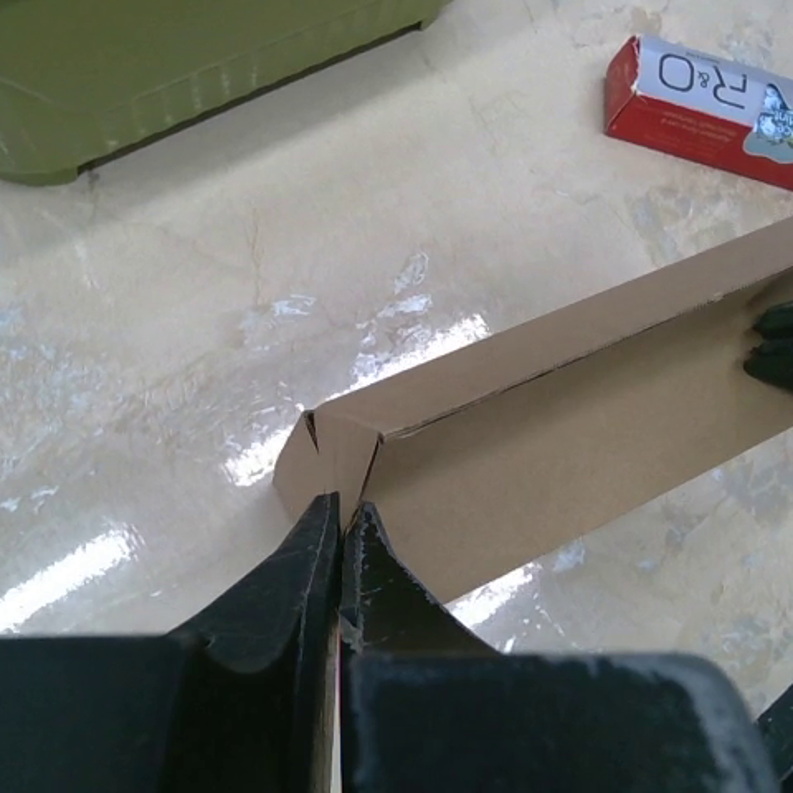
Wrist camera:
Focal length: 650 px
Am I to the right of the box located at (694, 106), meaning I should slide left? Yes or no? No.
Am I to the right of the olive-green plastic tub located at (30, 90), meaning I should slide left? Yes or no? Yes.
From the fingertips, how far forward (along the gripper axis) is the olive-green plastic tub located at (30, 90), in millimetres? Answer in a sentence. The axial distance from the jaws to the olive-green plastic tub located at (30, 90) is 194 millimetres.
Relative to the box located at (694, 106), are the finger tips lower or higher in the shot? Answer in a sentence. The finger tips are lower in the shot.
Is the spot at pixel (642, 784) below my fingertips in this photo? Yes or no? Yes.
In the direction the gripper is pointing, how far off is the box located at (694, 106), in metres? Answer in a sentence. In the gripper's forward direction, the gap from the tips to the box located at (694, 106) measures 0.320 metres.
